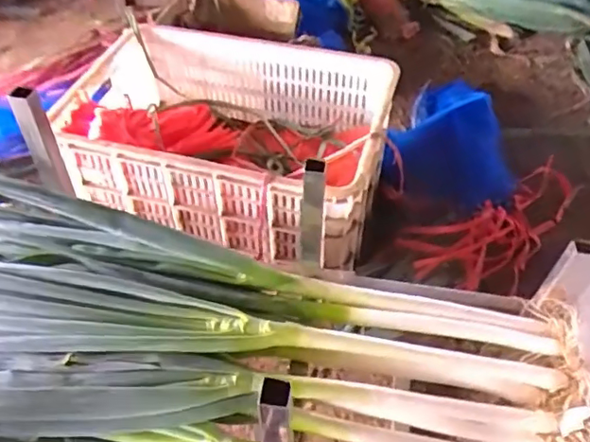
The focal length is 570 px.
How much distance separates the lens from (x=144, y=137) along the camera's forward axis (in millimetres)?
943

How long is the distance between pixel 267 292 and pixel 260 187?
16.3cm

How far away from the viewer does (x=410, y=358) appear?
71.1cm

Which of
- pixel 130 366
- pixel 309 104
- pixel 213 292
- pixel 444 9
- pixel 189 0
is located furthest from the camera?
pixel 444 9

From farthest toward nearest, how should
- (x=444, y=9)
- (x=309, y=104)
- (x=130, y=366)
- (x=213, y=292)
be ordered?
1. (x=444, y=9)
2. (x=309, y=104)
3. (x=213, y=292)
4. (x=130, y=366)

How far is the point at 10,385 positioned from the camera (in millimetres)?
635

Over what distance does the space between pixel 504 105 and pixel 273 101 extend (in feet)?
2.37

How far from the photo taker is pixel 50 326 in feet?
2.18

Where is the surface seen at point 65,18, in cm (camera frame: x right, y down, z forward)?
(-71.9, -63.4, 177.9)

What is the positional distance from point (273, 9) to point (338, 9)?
0.20m

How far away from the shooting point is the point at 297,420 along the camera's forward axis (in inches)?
26.41

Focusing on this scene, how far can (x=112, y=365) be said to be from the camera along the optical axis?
0.65 meters

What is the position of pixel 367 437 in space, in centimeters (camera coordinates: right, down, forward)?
(8.6, 25.6, 67.1)

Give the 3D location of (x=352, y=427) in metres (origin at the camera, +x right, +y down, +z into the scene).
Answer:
(0.067, 0.243, 0.669)

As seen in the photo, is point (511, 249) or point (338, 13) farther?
point (338, 13)

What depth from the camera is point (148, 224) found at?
2.420 ft

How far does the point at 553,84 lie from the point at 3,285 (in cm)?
143.9

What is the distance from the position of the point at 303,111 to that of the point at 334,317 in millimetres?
526

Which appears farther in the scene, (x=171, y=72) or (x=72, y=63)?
(x=72, y=63)

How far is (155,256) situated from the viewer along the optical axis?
758 mm

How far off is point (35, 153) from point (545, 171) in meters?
1.01

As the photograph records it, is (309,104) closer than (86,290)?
No

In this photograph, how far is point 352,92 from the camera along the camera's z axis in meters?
1.07
